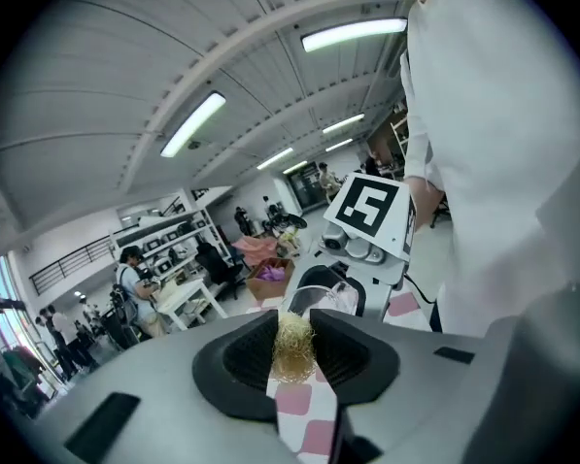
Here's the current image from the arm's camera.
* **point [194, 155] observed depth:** 2599 mm
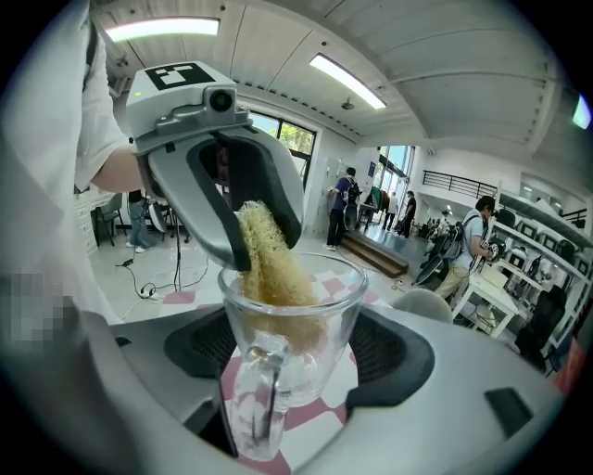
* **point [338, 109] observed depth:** 2194 mm
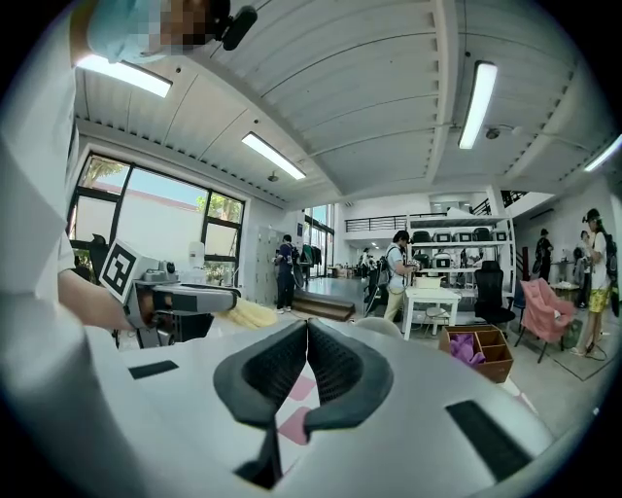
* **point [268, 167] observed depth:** 2641 mm
